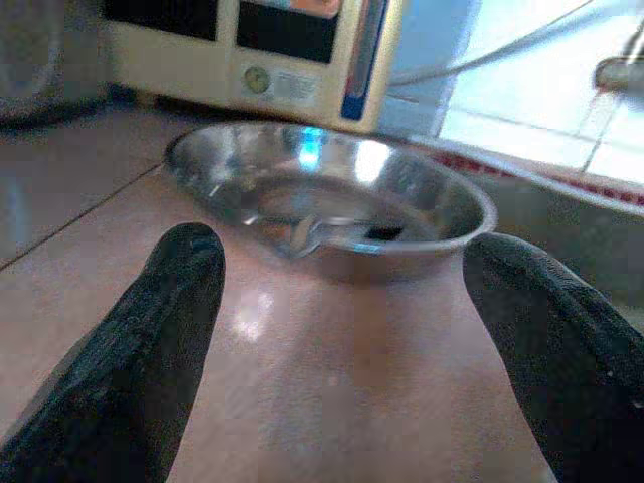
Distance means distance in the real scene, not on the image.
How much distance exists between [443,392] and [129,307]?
0.104 m

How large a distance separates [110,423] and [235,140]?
0.205m

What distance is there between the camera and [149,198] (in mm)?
205

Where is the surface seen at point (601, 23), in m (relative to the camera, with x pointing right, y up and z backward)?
(0.297, 0.236, -0.425)

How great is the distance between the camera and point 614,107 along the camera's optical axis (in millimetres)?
461

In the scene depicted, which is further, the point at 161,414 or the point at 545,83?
the point at 545,83

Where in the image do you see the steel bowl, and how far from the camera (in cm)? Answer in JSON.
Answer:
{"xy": [332, 216], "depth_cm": 23.6}

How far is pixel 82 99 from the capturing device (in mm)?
272

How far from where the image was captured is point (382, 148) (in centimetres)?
25.2

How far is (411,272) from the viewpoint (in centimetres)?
17.6

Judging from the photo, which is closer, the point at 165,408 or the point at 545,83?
the point at 165,408

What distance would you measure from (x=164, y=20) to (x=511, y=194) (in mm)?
352

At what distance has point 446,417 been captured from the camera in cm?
12.4

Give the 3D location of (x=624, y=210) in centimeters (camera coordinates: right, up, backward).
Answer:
(30.8, 3.3, -40.7)

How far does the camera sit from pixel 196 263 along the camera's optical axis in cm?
8.3

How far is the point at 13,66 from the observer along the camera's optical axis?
22.0cm

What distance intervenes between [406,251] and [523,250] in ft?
0.213

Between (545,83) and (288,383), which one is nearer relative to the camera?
(288,383)
